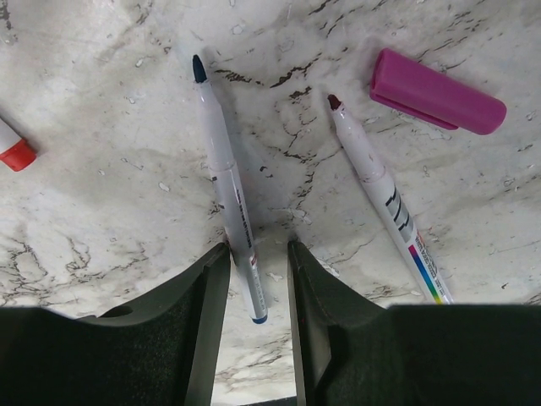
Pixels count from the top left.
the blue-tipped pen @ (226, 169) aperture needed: 1.0 centimeters
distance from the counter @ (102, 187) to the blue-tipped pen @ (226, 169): 5.3 centimeters
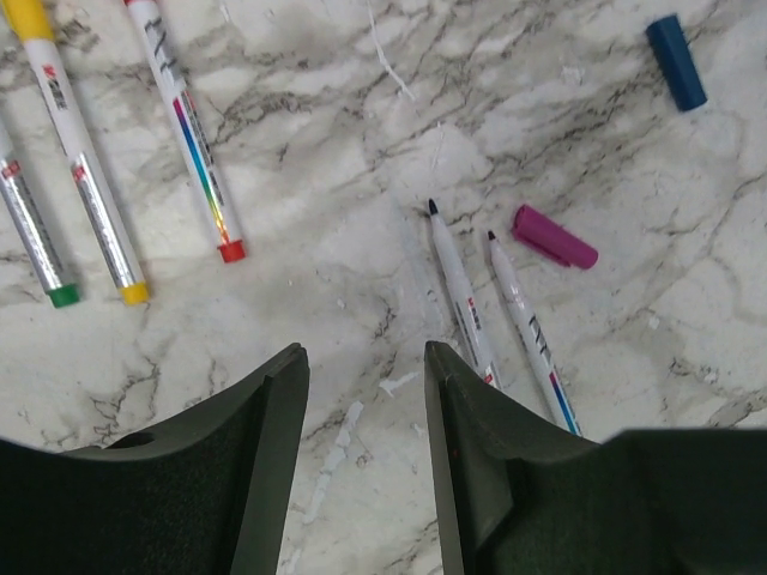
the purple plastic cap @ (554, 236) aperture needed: 1.4 centimeters
